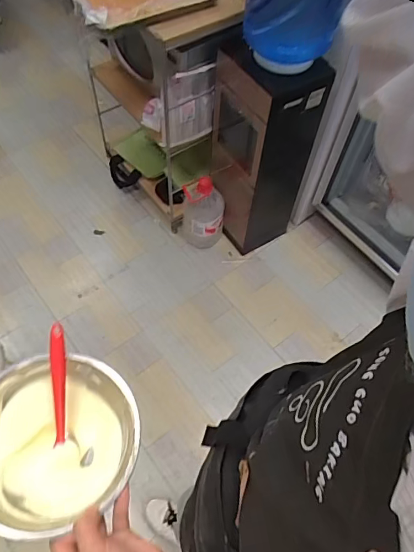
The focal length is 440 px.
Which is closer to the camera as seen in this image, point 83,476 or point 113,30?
point 83,476

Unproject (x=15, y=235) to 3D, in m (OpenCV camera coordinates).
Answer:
(-0.766, -0.160, 1.754)

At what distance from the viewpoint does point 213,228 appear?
1724 millimetres

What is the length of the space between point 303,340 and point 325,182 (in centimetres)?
60.4

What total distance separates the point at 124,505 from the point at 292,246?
1.45 m

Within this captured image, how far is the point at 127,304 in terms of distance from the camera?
168.0cm

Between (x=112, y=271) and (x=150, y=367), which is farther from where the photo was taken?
(x=112, y=271)

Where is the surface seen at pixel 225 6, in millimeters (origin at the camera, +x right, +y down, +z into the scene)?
(51, -743, 1213)

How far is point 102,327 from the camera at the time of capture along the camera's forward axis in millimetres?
1626

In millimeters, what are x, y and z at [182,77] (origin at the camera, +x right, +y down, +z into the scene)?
(-70, -575, 1271)

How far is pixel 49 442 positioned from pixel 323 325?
1.29 meters

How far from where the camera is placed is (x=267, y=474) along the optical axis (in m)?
0.40

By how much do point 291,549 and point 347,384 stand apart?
128 millimetres

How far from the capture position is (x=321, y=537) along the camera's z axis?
0.976 ft

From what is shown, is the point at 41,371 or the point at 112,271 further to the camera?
the point at 112,271

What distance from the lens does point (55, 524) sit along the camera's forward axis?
1.516 ft

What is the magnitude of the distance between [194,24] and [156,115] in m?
0.28

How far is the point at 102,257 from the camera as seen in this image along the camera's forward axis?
177.1cm

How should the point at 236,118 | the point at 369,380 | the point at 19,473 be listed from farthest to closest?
the point at 236,118, the point at 19,473, the point at 369,380

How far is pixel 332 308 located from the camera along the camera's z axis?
1.70m

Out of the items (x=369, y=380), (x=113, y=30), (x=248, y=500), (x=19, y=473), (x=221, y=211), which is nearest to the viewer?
(x=369, y=380)

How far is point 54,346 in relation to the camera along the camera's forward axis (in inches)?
20.13

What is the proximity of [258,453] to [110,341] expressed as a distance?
4.041ft
